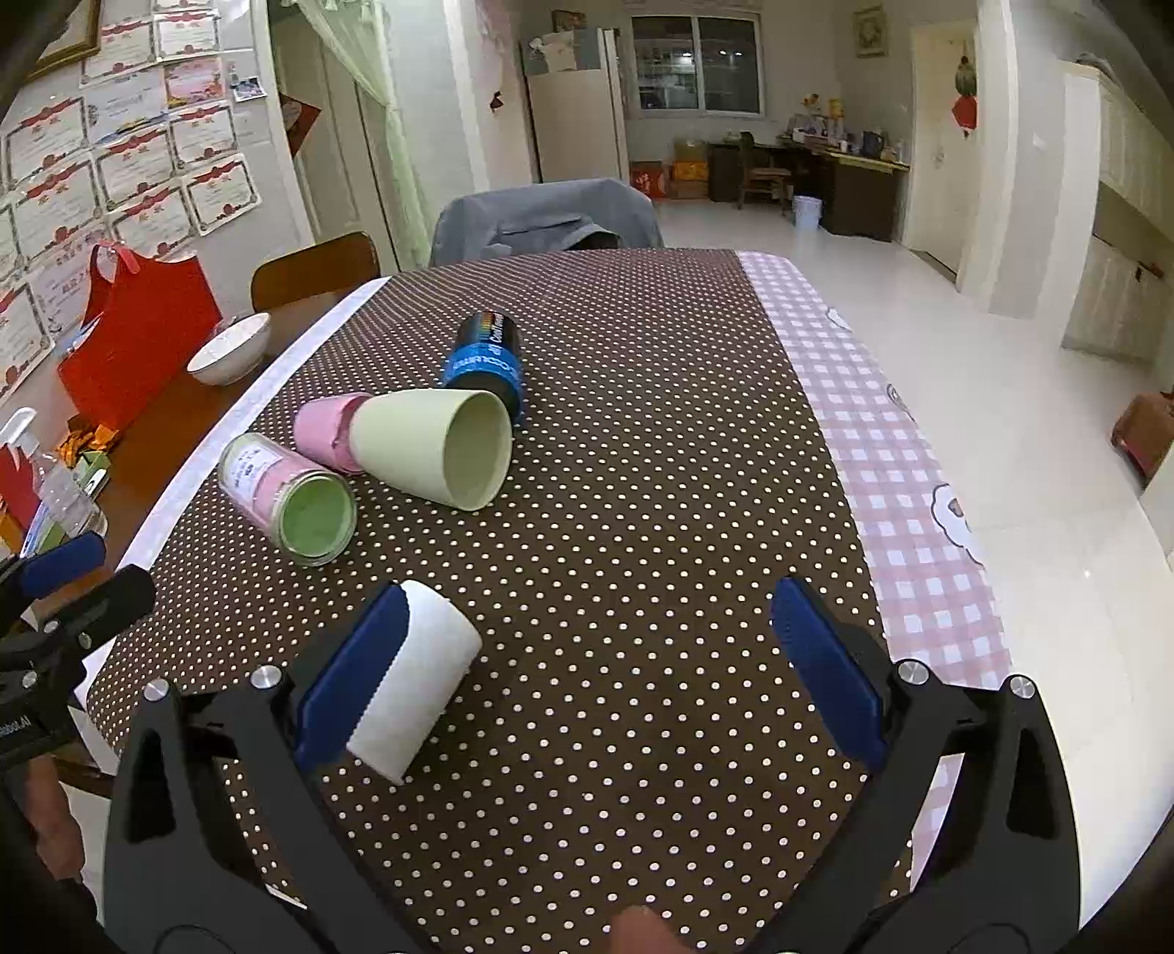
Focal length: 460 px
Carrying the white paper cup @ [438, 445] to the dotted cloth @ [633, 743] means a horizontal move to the right in the frame.
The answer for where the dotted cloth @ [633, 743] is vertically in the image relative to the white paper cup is down.
